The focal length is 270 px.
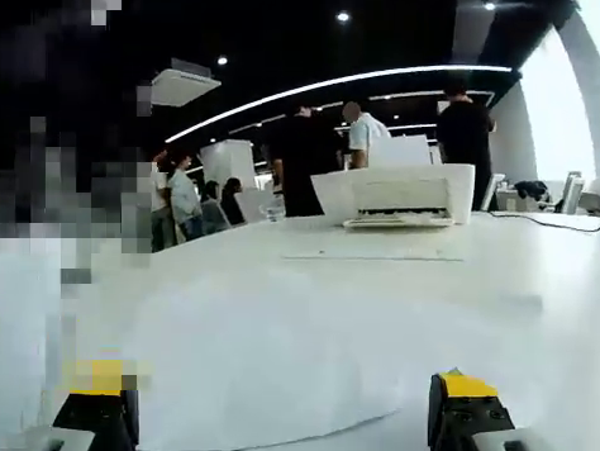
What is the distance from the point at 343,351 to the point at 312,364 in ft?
0.08

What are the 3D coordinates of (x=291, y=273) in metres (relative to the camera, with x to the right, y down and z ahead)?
(-0.011, 0.065, 0.362)

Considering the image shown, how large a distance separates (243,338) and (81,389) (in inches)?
5.75

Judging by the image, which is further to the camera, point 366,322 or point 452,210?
point 452,210

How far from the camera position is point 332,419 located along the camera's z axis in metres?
0.10

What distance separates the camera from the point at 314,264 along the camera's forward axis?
0.39m

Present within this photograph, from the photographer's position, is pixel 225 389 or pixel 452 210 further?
pixel 452 210

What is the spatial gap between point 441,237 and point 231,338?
0.43m

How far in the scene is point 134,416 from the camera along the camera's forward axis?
2.66 inches

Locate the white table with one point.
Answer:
(586, 292)

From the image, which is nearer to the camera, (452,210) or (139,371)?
(139,371)

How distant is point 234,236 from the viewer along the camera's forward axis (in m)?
0.80

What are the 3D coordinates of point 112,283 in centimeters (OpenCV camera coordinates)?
(-35.7, 10.0, 40.8)

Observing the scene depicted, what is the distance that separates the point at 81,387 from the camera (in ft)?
0.20

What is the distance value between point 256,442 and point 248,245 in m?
0.54

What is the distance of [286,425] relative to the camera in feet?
0.34

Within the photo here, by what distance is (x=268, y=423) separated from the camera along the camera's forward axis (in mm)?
106

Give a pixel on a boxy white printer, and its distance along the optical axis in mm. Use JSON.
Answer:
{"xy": [394, 196], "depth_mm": 652}

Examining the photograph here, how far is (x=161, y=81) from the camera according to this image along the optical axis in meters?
2.46
